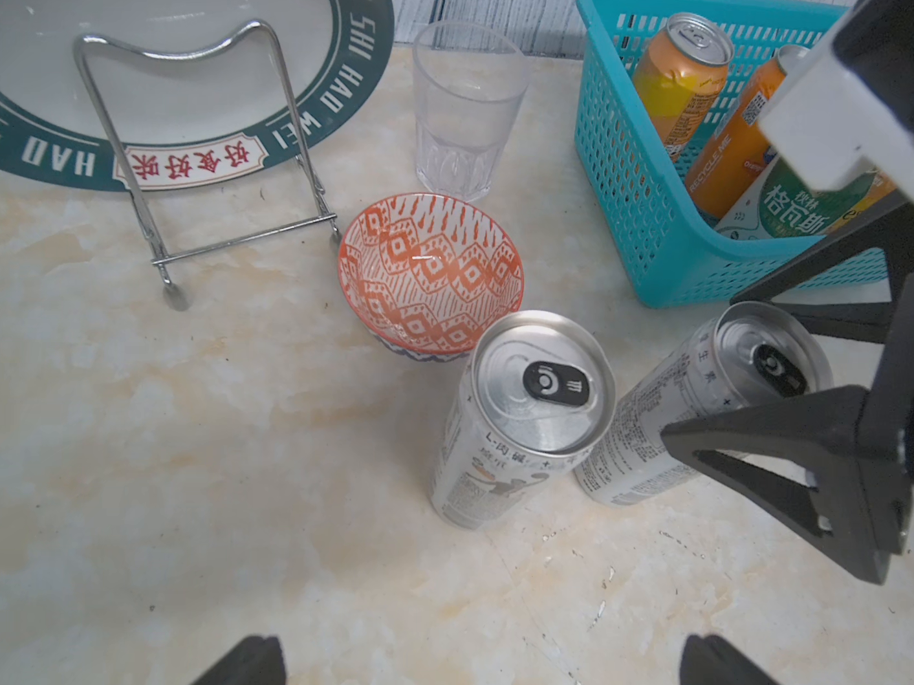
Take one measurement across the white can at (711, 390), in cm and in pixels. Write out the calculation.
Physical size ≈ 14.5 cm
Endpoints: (577, 479), (804, 330)
Size in pixels = √((804 − 577)² + (479 − 330)²) = 272 px
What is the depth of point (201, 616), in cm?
22.4
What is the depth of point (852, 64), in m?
0.09
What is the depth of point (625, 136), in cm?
31.5
